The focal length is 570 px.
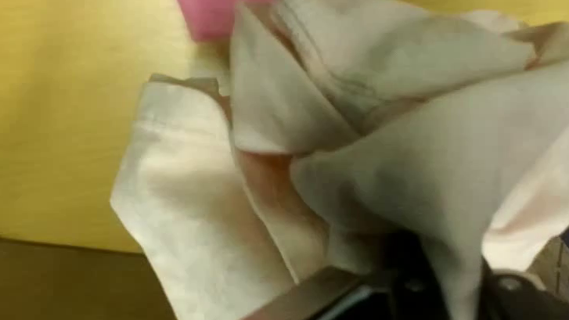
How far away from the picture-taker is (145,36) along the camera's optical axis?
34.3cm

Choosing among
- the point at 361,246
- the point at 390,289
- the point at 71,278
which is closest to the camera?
the point at 390,289

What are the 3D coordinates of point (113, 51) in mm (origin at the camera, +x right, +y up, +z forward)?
(-97, 62, 346)

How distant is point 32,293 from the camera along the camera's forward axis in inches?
13.89

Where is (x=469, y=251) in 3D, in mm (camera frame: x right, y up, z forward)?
(44, -22, 132)

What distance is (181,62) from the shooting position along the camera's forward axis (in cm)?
34.7

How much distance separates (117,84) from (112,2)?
0.05 m

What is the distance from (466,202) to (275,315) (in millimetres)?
55

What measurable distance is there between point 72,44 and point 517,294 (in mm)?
300

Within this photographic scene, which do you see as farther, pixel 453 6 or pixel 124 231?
pixel 124 231

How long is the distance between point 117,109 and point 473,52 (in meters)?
0.26

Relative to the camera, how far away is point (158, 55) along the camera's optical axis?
34.6 cm

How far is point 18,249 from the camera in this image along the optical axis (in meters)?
0.39

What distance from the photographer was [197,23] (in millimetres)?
334

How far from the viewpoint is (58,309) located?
34.2 cm

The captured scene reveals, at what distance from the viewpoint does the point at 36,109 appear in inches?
14.23

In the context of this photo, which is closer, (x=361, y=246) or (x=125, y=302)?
(x=361, y=246)

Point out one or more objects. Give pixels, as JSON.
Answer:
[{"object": "soft peach shirt", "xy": [429, 124]}]
